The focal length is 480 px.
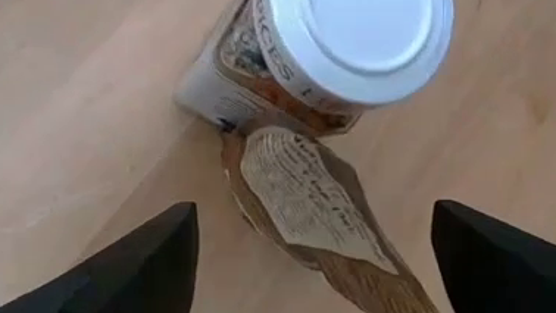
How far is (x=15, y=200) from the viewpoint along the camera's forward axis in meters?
0.170

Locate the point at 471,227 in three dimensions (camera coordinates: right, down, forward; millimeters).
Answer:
(36, 13, 89)

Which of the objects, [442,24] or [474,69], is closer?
[442,24]

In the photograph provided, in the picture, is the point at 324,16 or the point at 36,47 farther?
the point at 36,47

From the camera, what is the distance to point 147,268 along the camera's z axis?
0.076m

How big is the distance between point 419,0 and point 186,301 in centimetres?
8.2

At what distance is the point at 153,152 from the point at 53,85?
44 mm

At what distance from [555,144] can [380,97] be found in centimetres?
20.5

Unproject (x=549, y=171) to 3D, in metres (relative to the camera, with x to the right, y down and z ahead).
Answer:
(0.145, 0.008, 0.258)

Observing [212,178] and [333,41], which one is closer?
[333,41]

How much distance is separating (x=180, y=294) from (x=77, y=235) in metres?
0.099

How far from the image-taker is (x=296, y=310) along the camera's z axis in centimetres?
20.7

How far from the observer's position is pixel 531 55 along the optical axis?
0.254m

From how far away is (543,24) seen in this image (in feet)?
0.845

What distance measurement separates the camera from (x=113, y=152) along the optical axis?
0.182 meters

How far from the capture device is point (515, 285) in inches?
2.99

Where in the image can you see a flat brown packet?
(324, 216)

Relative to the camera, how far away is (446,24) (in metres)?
0.106
